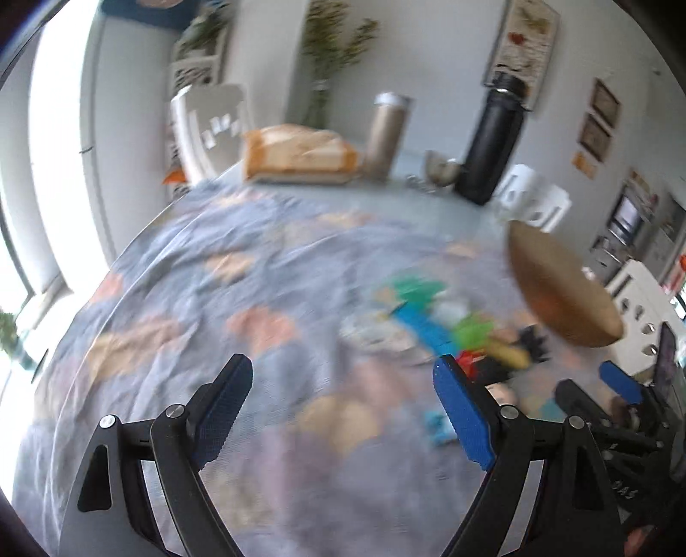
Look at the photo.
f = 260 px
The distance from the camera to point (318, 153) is 40 cm.
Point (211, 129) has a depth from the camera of 51 cm.
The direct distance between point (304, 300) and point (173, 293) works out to 12 cm.
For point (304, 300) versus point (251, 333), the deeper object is point (304, 300).
